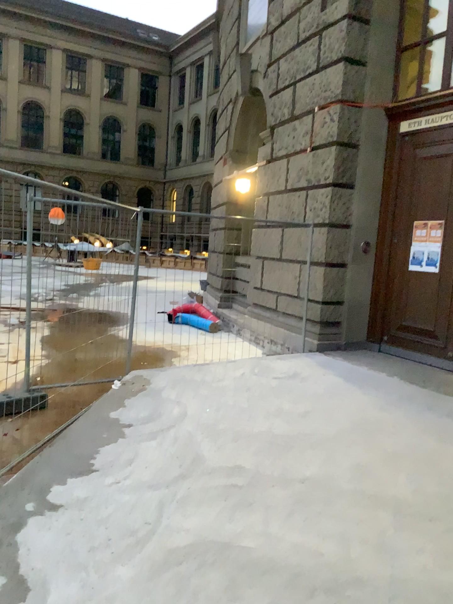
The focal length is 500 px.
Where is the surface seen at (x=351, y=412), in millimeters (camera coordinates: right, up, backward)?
(1060, -989, -4219)

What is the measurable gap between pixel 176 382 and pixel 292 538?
2511 mm

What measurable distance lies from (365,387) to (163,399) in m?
1.98

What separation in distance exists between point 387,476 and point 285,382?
1.88 metres

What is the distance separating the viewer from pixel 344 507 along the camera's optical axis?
9.15 ft

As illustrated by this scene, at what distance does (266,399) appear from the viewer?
14.7ft

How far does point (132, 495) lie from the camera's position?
110 inches

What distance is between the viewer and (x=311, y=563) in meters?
2.31

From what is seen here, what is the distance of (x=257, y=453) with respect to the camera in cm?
341

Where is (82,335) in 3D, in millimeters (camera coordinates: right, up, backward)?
(-1173, -325, -4109)

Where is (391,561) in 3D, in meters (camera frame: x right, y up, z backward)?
(0.78, -1.25, -2.36)

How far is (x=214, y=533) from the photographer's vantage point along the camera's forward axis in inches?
98.0

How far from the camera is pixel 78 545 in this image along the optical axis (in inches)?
92.4

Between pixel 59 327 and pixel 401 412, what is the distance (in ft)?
9.47

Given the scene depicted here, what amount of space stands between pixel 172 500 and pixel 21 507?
31.1 inches

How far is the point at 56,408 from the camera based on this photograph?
395cm

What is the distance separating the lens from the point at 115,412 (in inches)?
157
